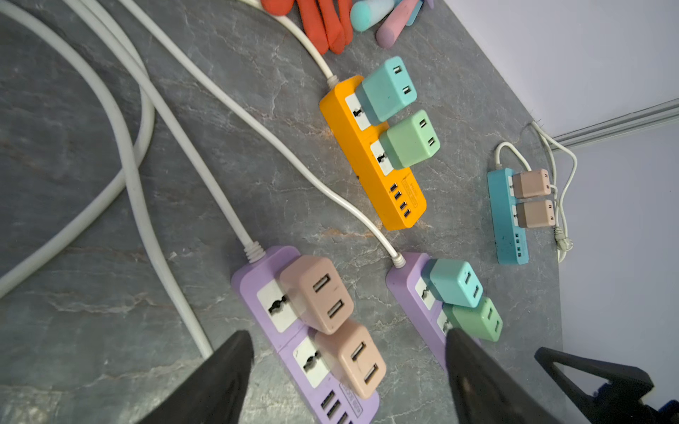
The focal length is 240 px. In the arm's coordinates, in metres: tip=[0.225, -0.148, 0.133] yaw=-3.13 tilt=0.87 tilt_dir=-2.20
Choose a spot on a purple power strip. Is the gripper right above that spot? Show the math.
Purple power strip: pixel (255, 274)
Spot straight below the gripper: (264, 308)
Offset right in the image: about -0.007 m
Offset up in the image: about 0.021 m
Image right, in the arm's axes = (cos(yaw), sin(yaw)) = (cos(-3.13), sin(-3.13)) = (-1.000, -0.012)
Image up, in the arm's axes = (-sin(yaw), cos(yaw)) = (0.012, -1.000)
Move = offset right * image right + offset up * image up = -0.007 * (-1.000, -0.012) + 0.021 * (0.012, -1.000) = (0.007, -0.021) m
Target = tip + move = (0.225, -0.148) + (0.007, -0.021) = (0.232, -0.169) m
Distance to move = sqrt(0.007^2 + (-0.021)^2) = 0.022 m
Lined up (within 0.02 m)? 0.022 >= 0.02, so no
